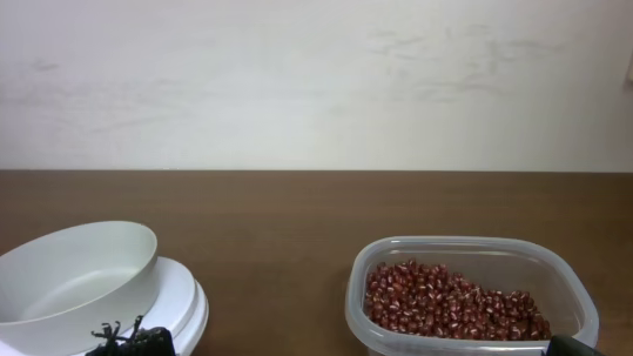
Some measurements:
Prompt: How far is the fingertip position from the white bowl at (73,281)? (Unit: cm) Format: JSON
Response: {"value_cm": 33.8}

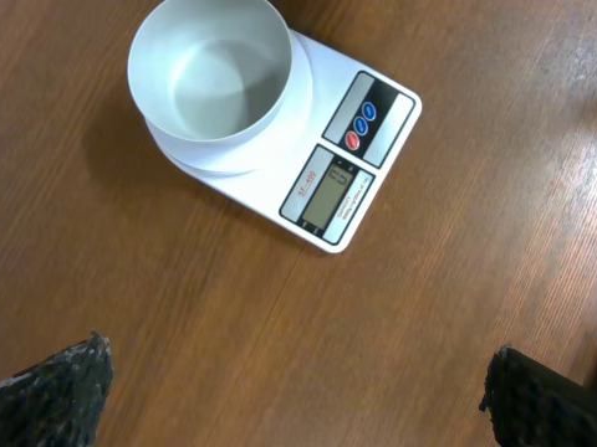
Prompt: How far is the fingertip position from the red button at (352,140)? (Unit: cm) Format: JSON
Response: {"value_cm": 26.5}

